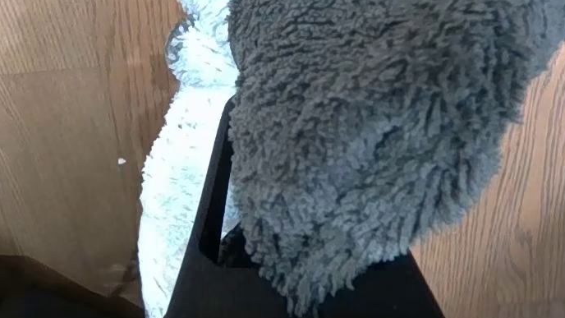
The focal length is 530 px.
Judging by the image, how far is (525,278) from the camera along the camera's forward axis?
0.622m

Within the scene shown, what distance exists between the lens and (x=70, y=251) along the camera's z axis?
1.784ft

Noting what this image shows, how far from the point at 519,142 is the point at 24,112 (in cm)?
47.7

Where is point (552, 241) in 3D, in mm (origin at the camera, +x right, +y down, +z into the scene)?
(290, 88, 603)

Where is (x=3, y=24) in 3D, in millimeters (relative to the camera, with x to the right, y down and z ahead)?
(-242, -117, 425)

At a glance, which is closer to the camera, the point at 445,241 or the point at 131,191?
the point at 131,191

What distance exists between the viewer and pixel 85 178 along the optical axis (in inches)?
19.86

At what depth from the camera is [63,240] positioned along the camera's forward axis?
535mm

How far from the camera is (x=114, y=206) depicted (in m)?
0.522

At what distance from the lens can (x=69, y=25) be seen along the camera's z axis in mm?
432

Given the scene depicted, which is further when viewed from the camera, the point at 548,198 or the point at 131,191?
the point at 548,198

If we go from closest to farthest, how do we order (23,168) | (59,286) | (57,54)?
(57,54) < (23,168) < (59,286)

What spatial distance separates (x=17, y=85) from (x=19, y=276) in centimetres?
22.3

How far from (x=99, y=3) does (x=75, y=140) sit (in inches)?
5.29

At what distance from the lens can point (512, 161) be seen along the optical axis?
54.6 cm

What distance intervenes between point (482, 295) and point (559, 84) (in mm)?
255

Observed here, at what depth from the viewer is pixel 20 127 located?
47.2 centimetres

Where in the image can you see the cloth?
(391, 46)
